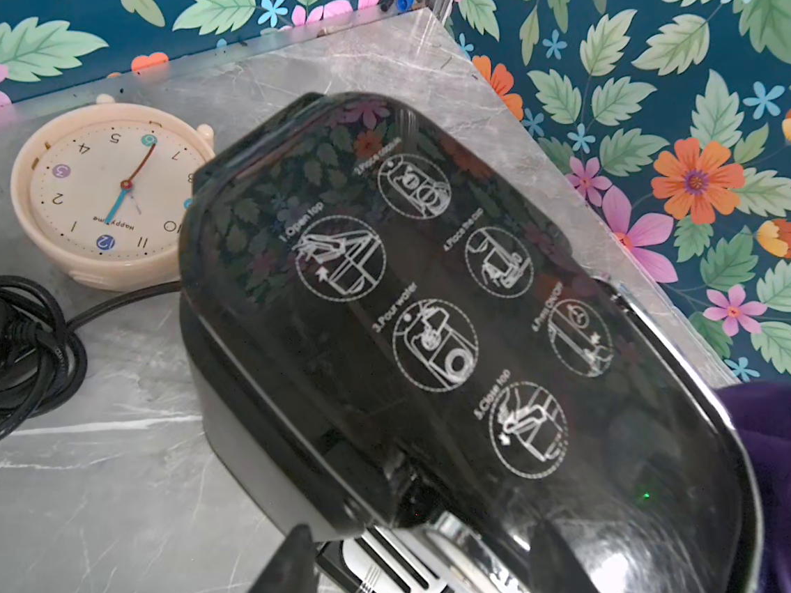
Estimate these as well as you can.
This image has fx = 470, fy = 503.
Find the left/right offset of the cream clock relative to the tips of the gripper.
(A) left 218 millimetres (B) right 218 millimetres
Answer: (A)
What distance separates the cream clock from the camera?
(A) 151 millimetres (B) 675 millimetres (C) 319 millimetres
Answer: (C)
